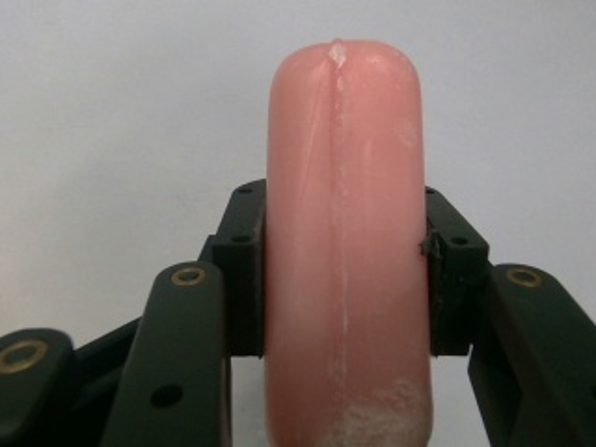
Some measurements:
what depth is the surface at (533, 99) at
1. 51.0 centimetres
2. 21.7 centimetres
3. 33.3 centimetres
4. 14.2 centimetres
2.
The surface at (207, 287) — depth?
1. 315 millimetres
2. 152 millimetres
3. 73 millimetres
3.
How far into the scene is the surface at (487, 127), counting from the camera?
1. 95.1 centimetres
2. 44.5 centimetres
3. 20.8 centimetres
3.
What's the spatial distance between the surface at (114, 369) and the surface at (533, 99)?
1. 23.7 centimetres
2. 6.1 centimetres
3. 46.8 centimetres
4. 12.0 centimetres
1.
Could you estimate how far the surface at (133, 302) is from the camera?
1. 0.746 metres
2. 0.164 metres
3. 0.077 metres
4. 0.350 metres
2.
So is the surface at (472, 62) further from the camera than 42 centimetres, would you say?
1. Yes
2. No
2.
